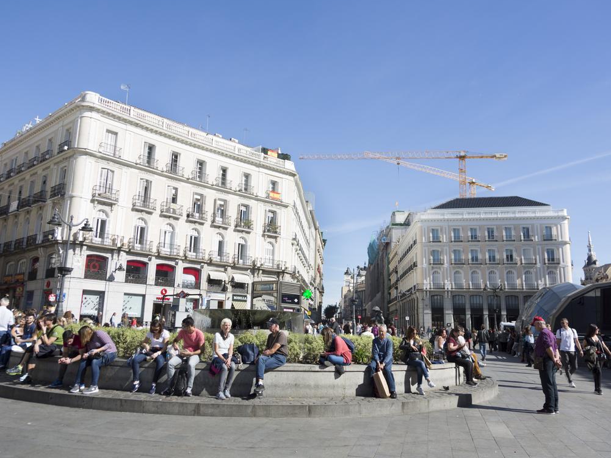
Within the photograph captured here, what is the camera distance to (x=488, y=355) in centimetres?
2867

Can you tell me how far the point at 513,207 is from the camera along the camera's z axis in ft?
214

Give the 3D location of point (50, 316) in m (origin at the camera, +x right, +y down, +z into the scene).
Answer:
(-6.03, 2.08, 11.05)

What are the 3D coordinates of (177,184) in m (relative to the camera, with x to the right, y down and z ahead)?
(-10.75, -3.74, 39.10)

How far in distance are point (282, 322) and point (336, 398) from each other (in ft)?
22.7

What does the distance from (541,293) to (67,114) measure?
37.0 meters

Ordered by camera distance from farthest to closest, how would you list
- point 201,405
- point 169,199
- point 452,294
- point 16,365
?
point 452,294
point 169,199
point 16,365
point 201,405

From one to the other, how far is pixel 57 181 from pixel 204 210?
11.5 meters

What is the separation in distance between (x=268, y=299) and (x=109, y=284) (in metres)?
11.5

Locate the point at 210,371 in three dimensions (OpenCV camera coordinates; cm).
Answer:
(-165, 249, 820)

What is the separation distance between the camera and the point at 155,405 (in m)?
7.50

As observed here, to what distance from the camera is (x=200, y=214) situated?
131 feet

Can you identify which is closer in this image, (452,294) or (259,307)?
(259,307)

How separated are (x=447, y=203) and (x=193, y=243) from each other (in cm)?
4345

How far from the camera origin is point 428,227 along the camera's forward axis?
66.2 meters

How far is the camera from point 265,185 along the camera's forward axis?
147 feet

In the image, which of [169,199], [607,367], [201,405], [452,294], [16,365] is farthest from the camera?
[452,294]

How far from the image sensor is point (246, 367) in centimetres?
825

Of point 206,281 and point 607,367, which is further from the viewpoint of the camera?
point 206,281

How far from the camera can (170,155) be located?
39.3m

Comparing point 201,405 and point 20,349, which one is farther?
point 20,349

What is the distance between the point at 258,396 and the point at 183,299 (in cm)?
2843

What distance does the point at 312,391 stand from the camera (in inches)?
325
